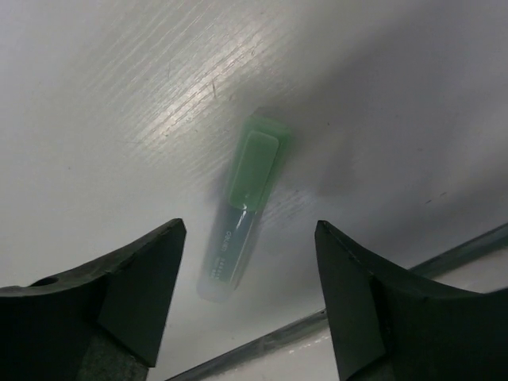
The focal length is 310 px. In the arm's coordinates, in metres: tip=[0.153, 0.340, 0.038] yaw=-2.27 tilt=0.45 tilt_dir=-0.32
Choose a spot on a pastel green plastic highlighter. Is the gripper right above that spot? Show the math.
Pastel green plastic highlighter: at (265, 138)
Spot straight below the gripper: (257, 207)
Error right in the picture ≈ 0.004 m
Error up in the picture ≈ 0.039 m
Picture right, in the arm's axes = (cos(yaw), sin(yaw)) = (cos(-2.27), sin(-2.27)) = (-0.644, -0.765)
Picture up, in the arm's axes = (-sin(yaw), cos(yaw)) = (0.765, -0.644)
Move = error right × picture right + error up × picture up = 0.004 × (-0.644, -0.765) + 0.039 × (0.765, -0.644) = (0.027, -0.028) m
New position = tip + move = (0.153, 0.340) + (0.027, -0.028) = (0.180, 0.312) m
Distance to move = √(0.027² + (-0.028)²) = 0.039 m
Lined up (within 0.02 m)? 0.039 ≥ 0.02, so no
